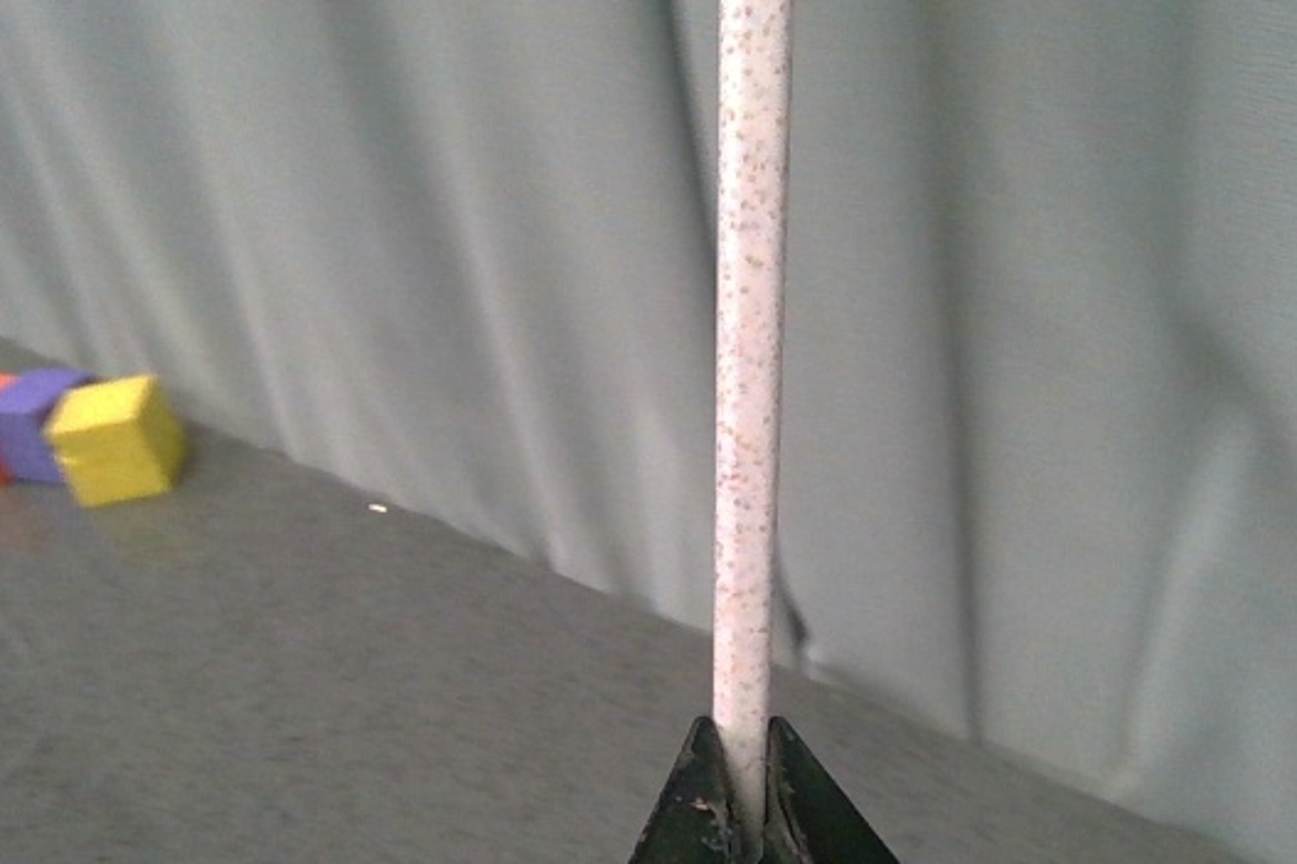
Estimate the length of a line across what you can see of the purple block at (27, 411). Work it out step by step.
True size: about 7.7 cm
Endpoints: (9, 474), (40, 370)
Apparent size = sqrt((40 - 9)^2 + (474 - 370)^2) = 109 px
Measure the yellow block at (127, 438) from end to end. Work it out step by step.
True size: about 8.1 cm
Endpoints: (56, 453), (179, 428)
Apparent size = sqrt((179 - 56)^2 + (453 - 428)^2) = 126 px
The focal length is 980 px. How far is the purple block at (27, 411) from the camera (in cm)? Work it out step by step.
Depth = focal length * true size / apparent size = 980 * 7.7 / 109 = 69.2 cm
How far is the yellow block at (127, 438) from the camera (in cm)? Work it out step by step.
Depth = focal length * true size / apparent size = 980 * 8.1 / 126 = 63.0 cm
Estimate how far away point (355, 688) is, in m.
0.50
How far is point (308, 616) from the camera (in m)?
0.55
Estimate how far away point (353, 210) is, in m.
0.49
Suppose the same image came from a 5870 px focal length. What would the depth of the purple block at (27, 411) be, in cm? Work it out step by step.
Depth = focal length * true size / apparent size = 5870 * 7.7 / 109 = 414.7 cm
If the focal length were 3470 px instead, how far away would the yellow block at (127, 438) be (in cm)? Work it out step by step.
Depth = focal length * true size / apparent size = 3470 * 8.1 / 126 = 223.1 cm
